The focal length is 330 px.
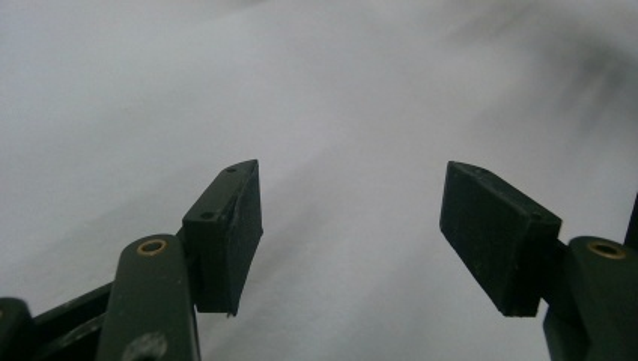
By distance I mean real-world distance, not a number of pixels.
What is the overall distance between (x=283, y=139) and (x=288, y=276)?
0.071 metres

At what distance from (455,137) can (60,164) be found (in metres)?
0.212

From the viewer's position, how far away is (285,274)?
0.143m

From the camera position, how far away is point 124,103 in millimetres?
157

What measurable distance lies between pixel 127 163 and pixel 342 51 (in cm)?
14.7

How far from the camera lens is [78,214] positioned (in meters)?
0.130

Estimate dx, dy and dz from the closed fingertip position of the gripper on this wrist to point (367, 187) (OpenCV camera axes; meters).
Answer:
(0.016, 0.002, 0.063)

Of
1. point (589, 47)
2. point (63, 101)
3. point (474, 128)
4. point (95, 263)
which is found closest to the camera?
point (95, 263)

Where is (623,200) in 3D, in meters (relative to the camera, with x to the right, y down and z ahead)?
(0.217, 0.014, 0.231)

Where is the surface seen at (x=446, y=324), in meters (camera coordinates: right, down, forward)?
(0.060, 0.068, 0.153)

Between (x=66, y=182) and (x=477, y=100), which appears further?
(x=477, y=100)

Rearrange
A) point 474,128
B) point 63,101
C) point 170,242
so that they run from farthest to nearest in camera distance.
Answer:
point 474,128
point 63,101
point 170,242

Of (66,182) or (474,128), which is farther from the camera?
(474,128)

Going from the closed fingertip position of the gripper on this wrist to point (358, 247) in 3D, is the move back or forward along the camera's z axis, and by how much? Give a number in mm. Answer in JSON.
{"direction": "forward", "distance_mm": 46}

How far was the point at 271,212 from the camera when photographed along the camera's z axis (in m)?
0.153

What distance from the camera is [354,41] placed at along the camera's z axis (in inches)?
8.92

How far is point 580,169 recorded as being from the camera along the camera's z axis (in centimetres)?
23.3

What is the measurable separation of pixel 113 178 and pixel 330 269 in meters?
0.103

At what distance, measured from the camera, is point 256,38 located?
201 millimetres

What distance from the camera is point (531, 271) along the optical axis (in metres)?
0.073

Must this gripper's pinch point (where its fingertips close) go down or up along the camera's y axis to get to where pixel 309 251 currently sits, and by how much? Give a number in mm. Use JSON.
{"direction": "down", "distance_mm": 31}

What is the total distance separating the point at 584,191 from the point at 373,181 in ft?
0.526

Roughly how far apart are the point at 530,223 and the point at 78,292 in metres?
0.146

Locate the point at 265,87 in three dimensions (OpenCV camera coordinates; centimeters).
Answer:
(-3.1, -5.3, 18.6)

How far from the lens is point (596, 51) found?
1.052 ft

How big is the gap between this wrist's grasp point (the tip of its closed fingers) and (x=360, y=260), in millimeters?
57

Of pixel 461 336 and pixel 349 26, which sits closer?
pixel 461 336
